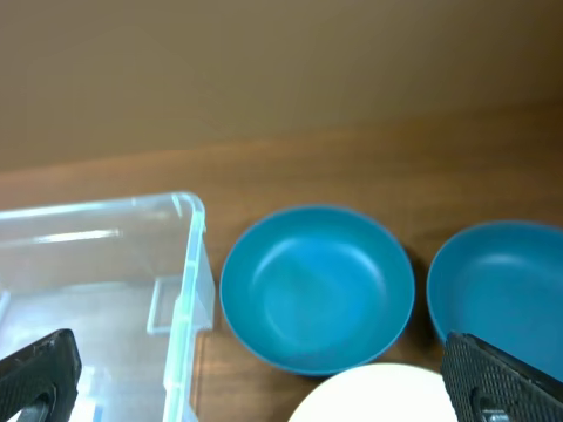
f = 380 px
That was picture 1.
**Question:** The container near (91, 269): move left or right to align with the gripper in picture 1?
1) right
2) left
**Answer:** 1) right

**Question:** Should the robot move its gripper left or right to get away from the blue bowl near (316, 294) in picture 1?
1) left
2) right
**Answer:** 1) left

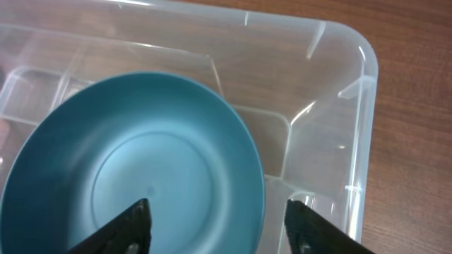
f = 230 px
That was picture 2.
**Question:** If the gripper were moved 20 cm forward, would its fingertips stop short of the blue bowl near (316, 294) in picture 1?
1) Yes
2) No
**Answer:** 1) Yes

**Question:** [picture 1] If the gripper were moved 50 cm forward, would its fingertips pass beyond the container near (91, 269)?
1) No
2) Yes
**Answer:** 2) Yes

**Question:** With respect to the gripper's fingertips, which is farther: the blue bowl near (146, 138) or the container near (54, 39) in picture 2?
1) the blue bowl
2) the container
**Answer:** 2) the container

